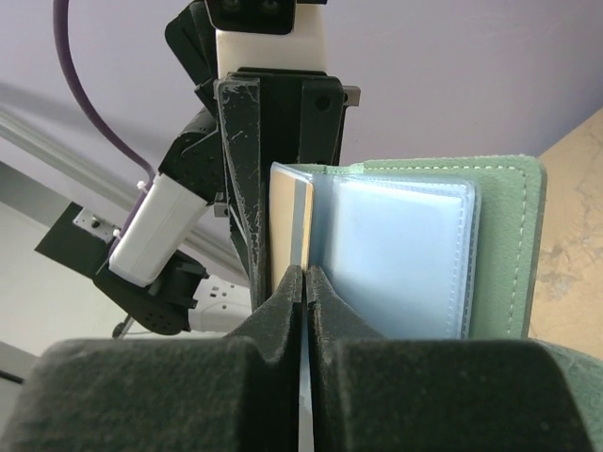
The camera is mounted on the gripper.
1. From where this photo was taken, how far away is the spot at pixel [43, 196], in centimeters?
approx. 289.8 centimeters
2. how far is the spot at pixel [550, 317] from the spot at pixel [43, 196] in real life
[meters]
approx. 3.452 meters
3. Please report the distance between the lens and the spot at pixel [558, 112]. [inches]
approx. 22.1 inches
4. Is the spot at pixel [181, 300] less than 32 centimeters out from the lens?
no
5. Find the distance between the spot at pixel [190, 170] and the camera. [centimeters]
approx. 32.9 centimeters
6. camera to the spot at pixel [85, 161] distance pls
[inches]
approx. 28.1 inches
